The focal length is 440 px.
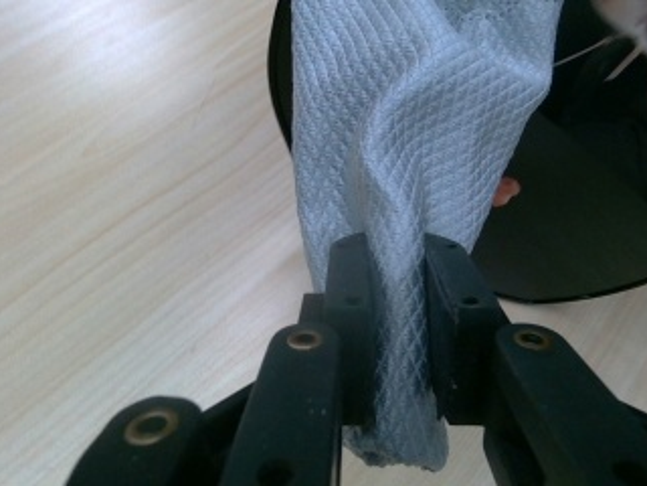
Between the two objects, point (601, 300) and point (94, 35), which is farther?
point (94, 35)

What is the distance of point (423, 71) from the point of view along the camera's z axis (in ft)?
0.309

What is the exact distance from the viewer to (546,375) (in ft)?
0.193

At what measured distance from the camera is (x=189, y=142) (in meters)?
0.271

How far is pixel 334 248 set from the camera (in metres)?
0.097

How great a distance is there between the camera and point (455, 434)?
8.33 inches

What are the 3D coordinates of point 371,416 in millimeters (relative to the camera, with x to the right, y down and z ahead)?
(9, 33, 84)

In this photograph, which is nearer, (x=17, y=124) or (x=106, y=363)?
(x=106, y=363)

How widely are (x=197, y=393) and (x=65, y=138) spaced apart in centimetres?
17.0

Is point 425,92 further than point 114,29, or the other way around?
point 114,29

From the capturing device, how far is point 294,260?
0.244 m

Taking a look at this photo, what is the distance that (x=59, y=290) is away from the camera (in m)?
0.231

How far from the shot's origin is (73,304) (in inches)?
8.97

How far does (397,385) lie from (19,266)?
226 millimetres

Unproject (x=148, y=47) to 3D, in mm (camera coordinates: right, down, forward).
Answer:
(-116, -130, 299)

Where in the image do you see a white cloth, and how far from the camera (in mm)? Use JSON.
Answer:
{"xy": [409, 150], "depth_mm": 95}

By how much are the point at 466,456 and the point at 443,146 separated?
0.563ft

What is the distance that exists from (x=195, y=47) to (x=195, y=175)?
10.1cm
